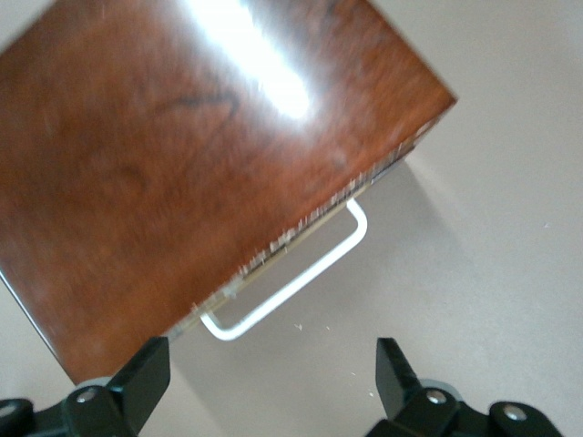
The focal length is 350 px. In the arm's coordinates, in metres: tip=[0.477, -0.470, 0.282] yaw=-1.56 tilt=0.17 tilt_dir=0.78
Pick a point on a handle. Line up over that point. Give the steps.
Handle: at (300, 279)
Going straight down, the gripper lands at: (314, 278)
Gap right in the image ≈ -0.002 m
Gap up in the image ≈ 0.018 m
Image right, in the arm's axes = (cos(yaw), sin(yaw)) = (cos(-1.56), sin(-1.56)) = (0.011, -1.000)
Image up, in the arm's axes = (-sin(yaw), cos(yaw)) = (1.000, 0.011)
Move = gap right × image right + gap up × image up = -0.002 × (0.011, -1.000) + 0.018 × (1.000, 0.011) = (0.018, 0.002) m
Goal = tip + move = (0.477, -0.470) + (0.018, 0.002) = (0.495, -0.468) m
Distance to move = √(0.018² + 0.002²) = 0.018 m
Lined up before moving (within 0.02 m)? 0.018 < 0.02, so yes
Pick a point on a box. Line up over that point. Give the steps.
Box: at (182, 155)
Going straight down, the gripper lands at: (314, 278)
Gap right in the image ≈ -0.078 m
Gap up in the image ≈ 0.115 m
Image right, in the arm's axes = (cos(yaw), sin(yaw)) = (cos(-1.56), sin(-1.56)) = (0.011, -1.000)
Image up, in the arm's axes = (-sin(yaw), cos(yaw)) = (1.000, 0.011)
Move = gap right × image right + gap up × image up = -0.078 × (0.011, -1.000) + 0.115 × (1.000, 0.011) = (0.114, 0.079) m
Goal = tip + move = (0.477, -0.470) + (0.114, 0.079) = (0.591, -0.391) m
Distance to move = √(0.114² + 0.079²) = 0.139 m
Lined up before moving (within 0.02 m)? 0.139 ≥ 0.02, so no
